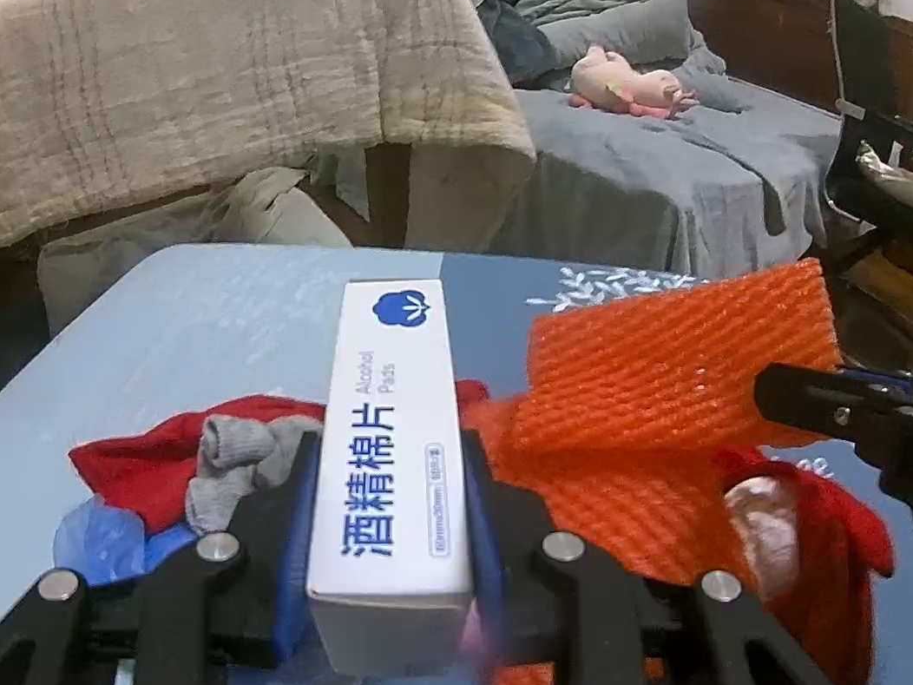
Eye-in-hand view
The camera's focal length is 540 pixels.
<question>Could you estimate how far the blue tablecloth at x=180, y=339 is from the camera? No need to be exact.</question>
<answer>approx. 34 cm</answer>
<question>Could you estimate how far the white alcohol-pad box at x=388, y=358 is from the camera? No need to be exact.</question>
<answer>approx. 14 cm</answer>
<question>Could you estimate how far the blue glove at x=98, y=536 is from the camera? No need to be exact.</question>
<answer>approx. 17 cm</answer>
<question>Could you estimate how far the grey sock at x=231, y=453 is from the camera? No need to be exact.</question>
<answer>approx. 19 cm</answer>
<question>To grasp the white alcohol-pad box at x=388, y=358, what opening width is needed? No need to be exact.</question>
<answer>approx. 3 cm</answer>
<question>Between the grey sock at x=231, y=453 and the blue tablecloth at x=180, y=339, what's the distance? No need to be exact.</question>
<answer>approx. 18 cm</answer>
